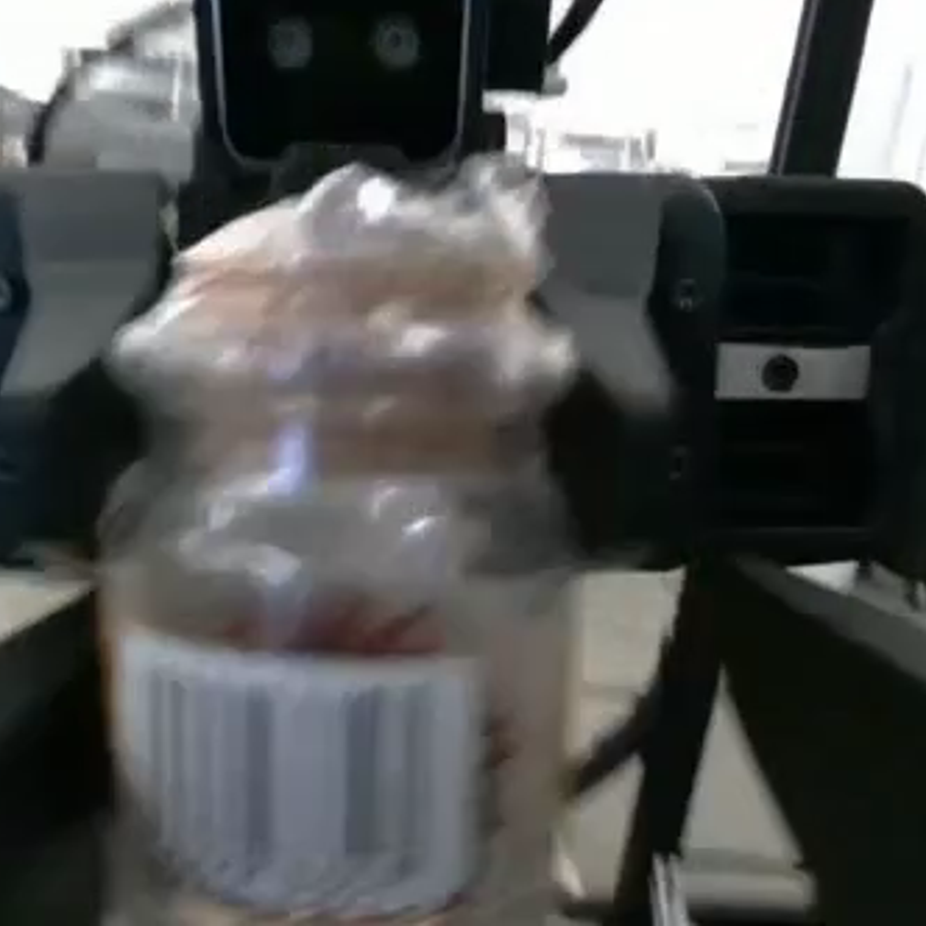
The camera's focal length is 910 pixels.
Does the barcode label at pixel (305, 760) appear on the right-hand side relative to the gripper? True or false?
false
